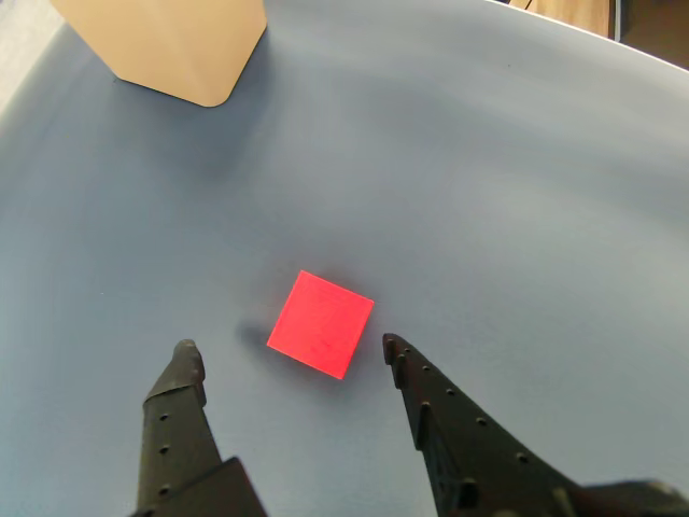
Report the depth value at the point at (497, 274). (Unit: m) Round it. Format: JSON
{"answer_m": 0.16}
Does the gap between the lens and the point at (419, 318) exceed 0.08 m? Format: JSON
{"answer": true}
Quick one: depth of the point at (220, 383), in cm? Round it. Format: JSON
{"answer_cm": 15}
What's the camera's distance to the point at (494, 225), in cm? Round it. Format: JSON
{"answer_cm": 16}
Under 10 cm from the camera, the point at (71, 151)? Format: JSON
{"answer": false}
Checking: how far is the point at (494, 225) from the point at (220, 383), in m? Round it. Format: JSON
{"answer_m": 0.19}
